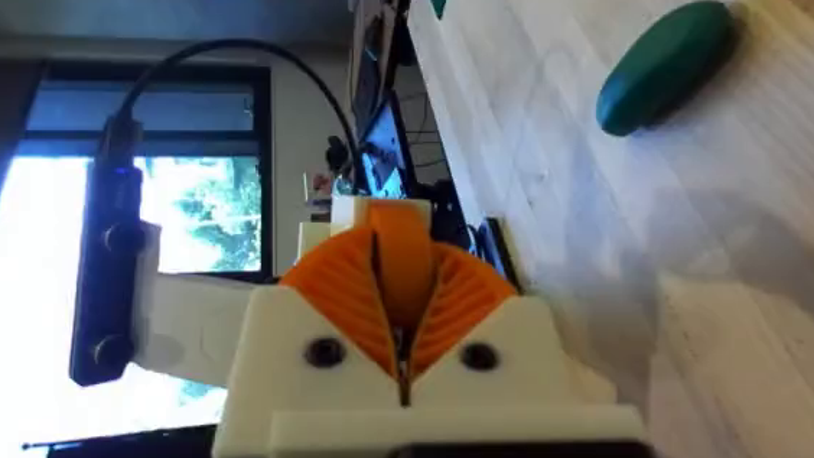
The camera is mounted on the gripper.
**Question:** Give me the longest visible dimension of the dark green vegetable. I need it in millimeters. Leave out the unit.
**Answer:** 83

**Question:** Give your best guess for how wide the dark green vegetable is. I need it in millimeters. Leave out the unit.
**Answer:** 40

